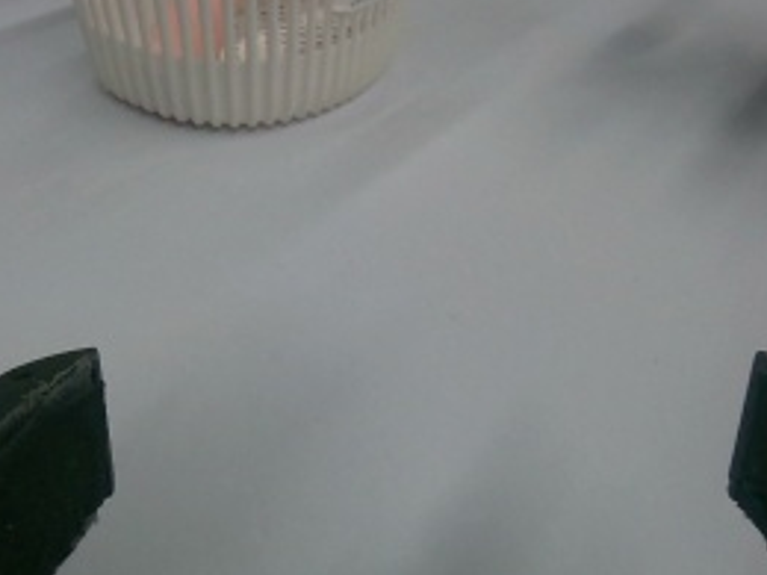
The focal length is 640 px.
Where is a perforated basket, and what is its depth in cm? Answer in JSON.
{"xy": [225, 51], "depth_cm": 23.4}
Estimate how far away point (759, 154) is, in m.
0.298
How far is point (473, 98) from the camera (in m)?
0.305
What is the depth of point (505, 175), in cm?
26.7
